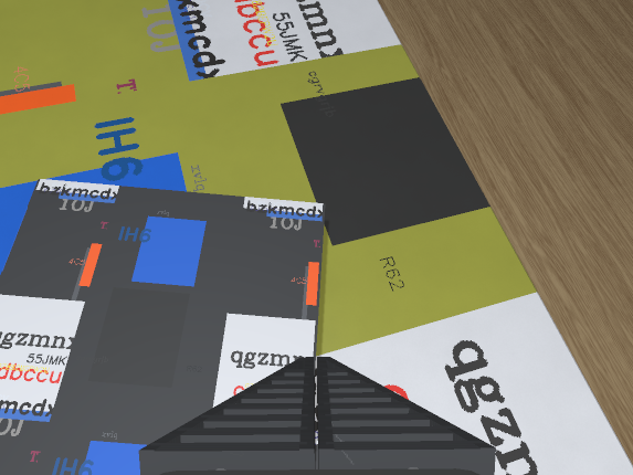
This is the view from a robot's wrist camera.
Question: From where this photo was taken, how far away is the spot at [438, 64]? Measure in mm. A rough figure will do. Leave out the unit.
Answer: 1643

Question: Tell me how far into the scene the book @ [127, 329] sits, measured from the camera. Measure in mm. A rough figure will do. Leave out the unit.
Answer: 246

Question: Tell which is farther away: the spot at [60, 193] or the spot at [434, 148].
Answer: spot at [434, 148]

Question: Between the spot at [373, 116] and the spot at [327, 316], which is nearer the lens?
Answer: spot at [327, 316]

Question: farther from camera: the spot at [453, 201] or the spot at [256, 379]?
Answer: spot at [453, 201]

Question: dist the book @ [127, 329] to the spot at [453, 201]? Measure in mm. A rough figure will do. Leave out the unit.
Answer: 210

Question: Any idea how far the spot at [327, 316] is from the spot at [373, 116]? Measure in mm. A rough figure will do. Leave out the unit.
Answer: 153

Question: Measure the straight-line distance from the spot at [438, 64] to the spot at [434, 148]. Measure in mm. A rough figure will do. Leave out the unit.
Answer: 1434

